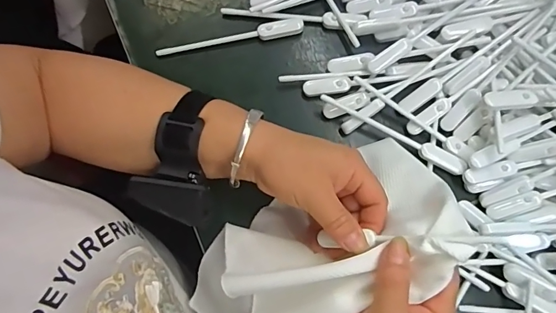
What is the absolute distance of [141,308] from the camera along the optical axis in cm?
29.2

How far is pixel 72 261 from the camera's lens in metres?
0.26

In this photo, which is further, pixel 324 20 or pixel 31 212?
pixel 324 20

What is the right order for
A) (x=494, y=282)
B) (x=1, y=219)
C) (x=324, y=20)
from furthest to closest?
(x=324, y=20)
(x=494, y=282)
(x=1, y=219)

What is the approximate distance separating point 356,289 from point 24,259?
21.0 cm

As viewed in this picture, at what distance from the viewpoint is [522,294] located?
0.35 meters

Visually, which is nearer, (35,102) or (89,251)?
(89,251)

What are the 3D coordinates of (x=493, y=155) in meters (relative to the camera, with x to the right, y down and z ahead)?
(0.182, -0.001, 0.354)

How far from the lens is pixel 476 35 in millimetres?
372

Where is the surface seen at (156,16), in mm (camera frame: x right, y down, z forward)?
(-136, -157, 467)

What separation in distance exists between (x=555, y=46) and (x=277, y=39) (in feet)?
0.80

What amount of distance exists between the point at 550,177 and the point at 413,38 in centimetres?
16.8

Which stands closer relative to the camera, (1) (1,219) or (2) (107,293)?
(1) (1,219)

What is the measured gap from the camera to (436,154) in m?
0.37

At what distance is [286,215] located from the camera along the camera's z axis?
36.9cm

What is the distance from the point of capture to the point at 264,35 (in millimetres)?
406

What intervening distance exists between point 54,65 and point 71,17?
0.17m

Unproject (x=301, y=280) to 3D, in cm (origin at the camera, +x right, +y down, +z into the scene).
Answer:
(1.6, 8.6, 29.3)

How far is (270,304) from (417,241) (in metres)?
0.12

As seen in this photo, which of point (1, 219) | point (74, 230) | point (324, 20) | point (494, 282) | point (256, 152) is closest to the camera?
point (1, 219)

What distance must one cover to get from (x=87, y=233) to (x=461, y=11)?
359 millimetres

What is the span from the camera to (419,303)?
286mm

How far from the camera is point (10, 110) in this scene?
1.040 ft
